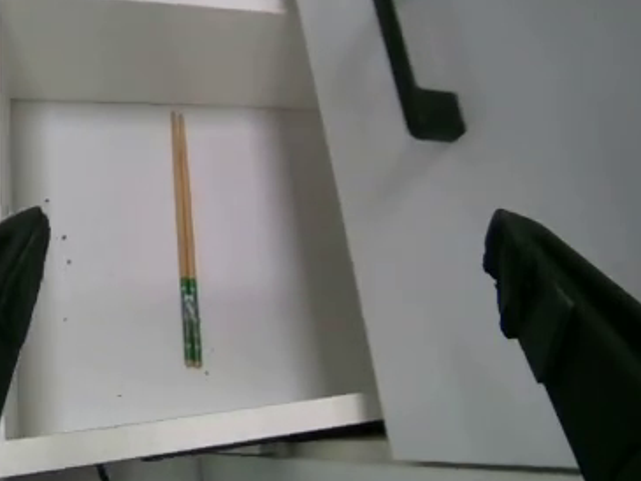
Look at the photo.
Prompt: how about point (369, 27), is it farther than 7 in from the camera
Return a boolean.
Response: True

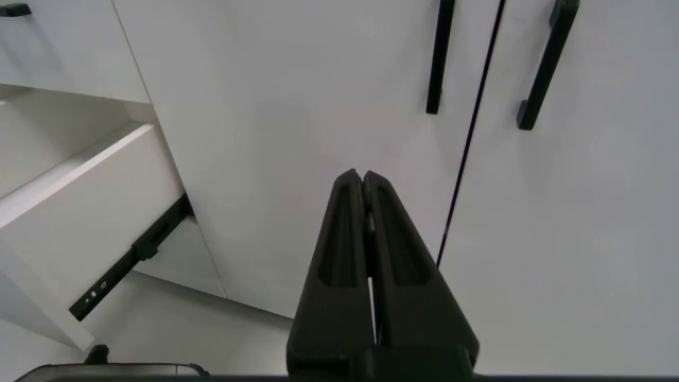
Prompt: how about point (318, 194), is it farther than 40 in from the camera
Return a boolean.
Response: False

